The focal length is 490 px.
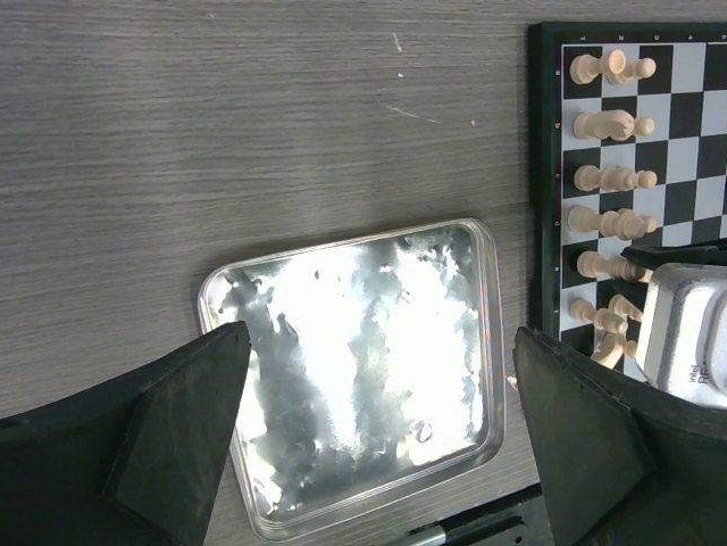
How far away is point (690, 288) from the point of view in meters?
0.139

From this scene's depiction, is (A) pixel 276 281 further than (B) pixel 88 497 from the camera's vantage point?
Yes

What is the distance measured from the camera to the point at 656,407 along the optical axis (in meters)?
0.080

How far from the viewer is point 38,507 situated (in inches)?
2.45

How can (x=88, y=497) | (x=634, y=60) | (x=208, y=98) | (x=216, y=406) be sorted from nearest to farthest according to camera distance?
(x=88, y=497)
(x=216, y=406)
(x=208, y=98)
(x=634, y=60)

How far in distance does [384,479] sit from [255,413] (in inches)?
4.26

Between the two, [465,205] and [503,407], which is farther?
[503,407]

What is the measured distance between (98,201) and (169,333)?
0.254 ft

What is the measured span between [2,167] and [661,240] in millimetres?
413

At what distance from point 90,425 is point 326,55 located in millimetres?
242

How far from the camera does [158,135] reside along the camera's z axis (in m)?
0.252

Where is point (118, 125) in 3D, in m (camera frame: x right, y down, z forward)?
(-0.120, -0.072, 0.245)

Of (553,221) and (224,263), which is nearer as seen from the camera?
(224,263)

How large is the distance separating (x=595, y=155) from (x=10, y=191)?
1.099 ft

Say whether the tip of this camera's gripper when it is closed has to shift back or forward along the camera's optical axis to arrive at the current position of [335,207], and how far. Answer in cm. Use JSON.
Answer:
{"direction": "forward", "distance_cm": 14.0}

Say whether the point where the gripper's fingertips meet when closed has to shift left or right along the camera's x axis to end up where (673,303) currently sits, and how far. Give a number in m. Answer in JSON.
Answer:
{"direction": "right", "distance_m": 0.090}

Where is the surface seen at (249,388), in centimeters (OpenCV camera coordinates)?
(-6.7, 6.8, 29.4)

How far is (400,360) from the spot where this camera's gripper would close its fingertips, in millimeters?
180

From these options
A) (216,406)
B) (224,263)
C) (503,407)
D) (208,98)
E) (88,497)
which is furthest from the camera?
(503,407)

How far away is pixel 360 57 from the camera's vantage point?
0.275m

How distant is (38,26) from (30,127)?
1.77 inches

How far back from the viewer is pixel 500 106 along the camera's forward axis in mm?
309

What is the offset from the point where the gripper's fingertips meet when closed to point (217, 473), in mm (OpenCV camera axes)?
(-41, 32, -24)

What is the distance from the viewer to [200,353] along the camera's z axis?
0.382ft

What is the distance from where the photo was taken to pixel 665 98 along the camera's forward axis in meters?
0.331

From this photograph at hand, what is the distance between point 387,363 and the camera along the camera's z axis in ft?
1.053

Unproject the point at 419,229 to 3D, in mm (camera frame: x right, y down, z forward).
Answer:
(36, -27, 306)
